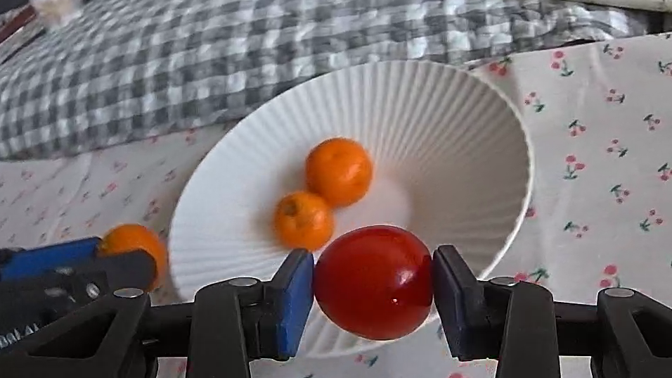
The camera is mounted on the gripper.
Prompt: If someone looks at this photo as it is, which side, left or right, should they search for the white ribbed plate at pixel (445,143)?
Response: right

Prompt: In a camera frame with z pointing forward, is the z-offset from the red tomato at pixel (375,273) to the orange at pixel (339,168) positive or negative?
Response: positive

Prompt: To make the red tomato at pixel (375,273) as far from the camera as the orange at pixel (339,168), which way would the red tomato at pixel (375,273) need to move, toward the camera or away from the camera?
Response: away from the camera

